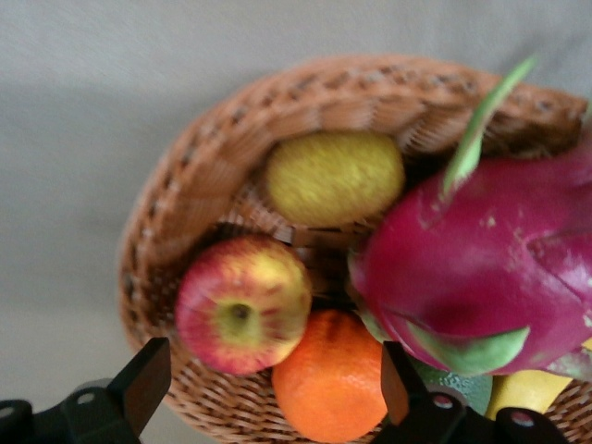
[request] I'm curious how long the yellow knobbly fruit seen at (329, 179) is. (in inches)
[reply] 2.5 in
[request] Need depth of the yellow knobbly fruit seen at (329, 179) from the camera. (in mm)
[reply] 157 mm
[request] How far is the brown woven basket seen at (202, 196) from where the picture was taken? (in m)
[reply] 0.179 m
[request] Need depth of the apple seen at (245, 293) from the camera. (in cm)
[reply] 17.0 cm
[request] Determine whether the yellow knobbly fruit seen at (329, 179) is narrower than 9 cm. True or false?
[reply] true
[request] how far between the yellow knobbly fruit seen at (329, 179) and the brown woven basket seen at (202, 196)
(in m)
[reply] 0.066 m
